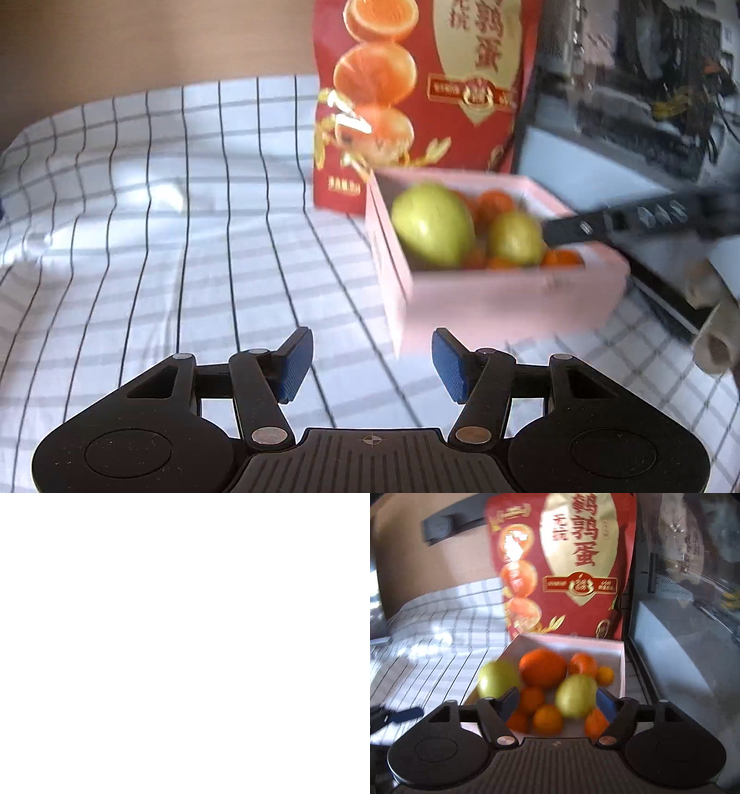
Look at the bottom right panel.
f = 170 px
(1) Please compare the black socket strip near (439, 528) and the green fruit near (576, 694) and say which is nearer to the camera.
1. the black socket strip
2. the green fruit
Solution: 2.
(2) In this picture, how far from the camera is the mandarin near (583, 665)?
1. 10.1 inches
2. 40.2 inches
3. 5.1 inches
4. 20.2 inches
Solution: 1.
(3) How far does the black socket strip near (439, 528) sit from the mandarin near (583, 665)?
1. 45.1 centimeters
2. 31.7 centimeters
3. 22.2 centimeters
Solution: 1.
